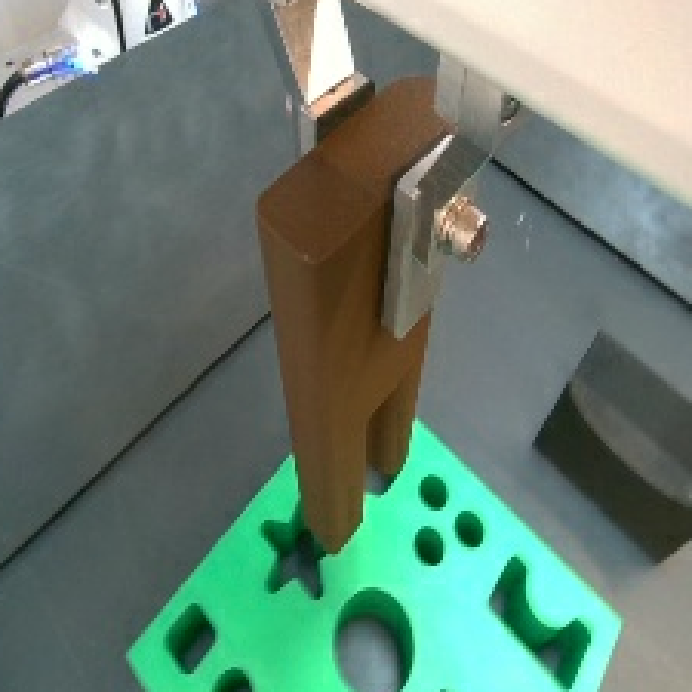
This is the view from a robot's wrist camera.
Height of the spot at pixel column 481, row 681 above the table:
5 centimetres.
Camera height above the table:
38 centimetres.
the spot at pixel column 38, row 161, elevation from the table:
14 centimetres.
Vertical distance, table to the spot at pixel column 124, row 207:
10 centimetres.
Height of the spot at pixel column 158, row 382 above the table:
2 centimetres.
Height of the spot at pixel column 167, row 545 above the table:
0 centimetres.
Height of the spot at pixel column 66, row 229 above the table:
11 centimetres.
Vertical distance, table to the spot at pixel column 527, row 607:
4 centimetres.
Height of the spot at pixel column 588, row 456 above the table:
4 centimetres.
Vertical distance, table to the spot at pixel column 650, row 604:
0 centimetres.
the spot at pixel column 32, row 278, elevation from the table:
10 centimetres.
